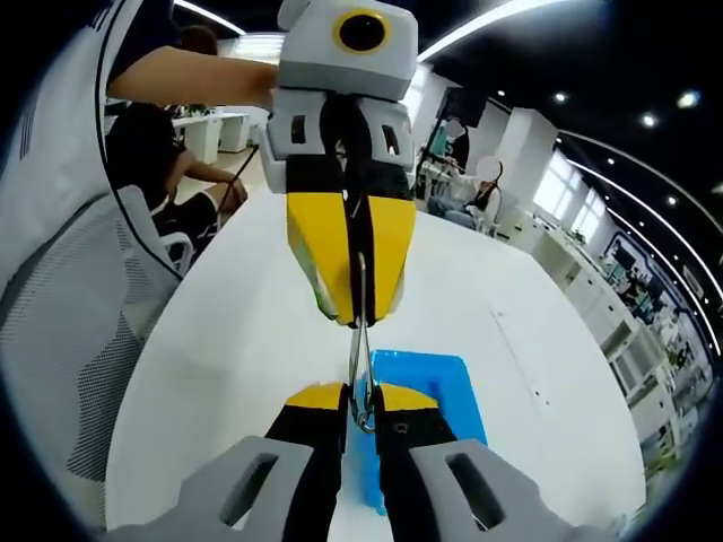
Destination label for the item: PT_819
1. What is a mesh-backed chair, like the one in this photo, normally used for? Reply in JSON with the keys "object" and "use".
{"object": "mesh-backed chair", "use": "sitting on"}
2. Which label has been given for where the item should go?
The item should go to PT_819.
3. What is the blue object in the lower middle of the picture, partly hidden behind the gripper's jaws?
It is a shallow blue plastic tray.
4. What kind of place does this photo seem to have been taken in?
An open-plan office or lab
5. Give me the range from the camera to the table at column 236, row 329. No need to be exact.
roughly 10 inches
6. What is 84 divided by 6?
14
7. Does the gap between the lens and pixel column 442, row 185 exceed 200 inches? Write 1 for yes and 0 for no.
0
